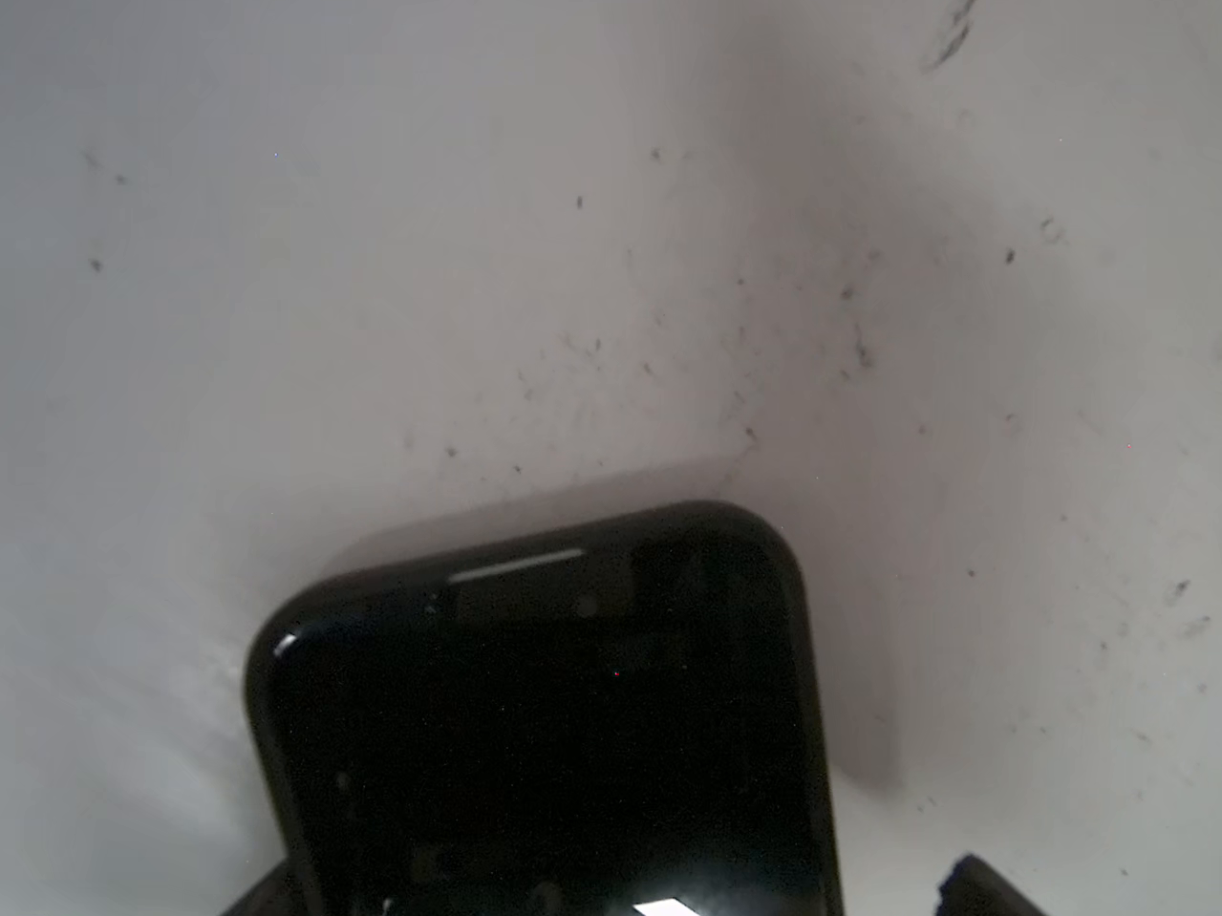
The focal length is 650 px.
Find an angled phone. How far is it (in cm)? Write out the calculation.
Pixel: (534, 716)
Edges: (293, 868), (829, 798)
Span in the image = sqrt((829 - 293)^2 + (868 - 798)^2) = 541 px
Real span ≈ 7.5 cm
Distance = focal length * real span / span in the image = 650 * 7.5 / 541 = 9.0 cm
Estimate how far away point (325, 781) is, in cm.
8.3
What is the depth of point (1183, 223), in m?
0.099
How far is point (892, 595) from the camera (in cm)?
10.2
